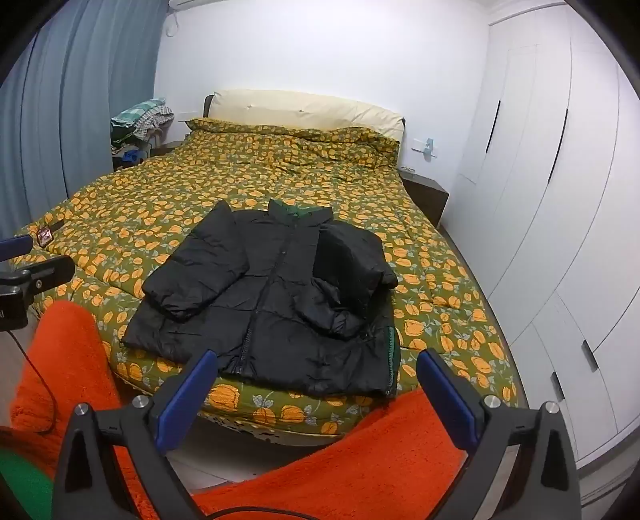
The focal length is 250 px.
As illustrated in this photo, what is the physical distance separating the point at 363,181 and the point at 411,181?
22.44 inches

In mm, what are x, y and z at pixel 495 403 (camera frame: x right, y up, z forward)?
(66, -46, 63)

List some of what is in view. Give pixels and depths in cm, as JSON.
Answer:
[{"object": "black puffer jacket", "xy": [276, 296], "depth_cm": 47.7}, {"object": "bed", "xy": [432, 288], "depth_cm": 62.1}]

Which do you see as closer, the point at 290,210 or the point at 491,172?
the point at 290,210

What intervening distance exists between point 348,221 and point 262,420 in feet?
2.335

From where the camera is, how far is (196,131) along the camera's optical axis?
1.661m

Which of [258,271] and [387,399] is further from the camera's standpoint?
[258,271]

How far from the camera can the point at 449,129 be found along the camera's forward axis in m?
1.654

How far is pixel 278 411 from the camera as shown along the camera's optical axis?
32.7cm

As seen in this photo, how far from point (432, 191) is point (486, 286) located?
829mm

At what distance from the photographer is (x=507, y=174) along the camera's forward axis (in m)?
1.167

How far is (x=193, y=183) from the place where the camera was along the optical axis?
3.316 feet

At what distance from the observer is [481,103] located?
4.432 ft

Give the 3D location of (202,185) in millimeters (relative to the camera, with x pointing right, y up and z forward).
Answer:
(-525, 421, 1002)

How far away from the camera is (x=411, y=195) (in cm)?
172.9

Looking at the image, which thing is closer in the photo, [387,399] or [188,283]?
[387,399]

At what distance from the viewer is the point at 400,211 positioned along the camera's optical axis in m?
1.029

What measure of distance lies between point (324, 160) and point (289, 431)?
1609 millimetres
